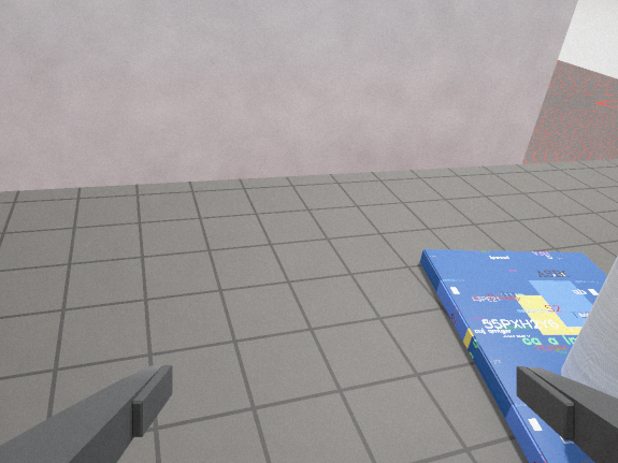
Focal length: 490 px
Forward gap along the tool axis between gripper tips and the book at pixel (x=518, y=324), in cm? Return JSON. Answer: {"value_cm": 17.4}
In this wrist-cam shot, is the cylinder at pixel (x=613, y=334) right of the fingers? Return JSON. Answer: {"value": true}
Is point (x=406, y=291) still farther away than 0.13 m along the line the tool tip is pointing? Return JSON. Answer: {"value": true}
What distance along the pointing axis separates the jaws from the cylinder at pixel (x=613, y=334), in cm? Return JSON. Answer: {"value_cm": 10.2}
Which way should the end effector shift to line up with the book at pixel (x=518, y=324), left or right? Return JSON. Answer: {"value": "right"}
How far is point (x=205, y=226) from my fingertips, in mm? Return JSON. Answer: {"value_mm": 275}
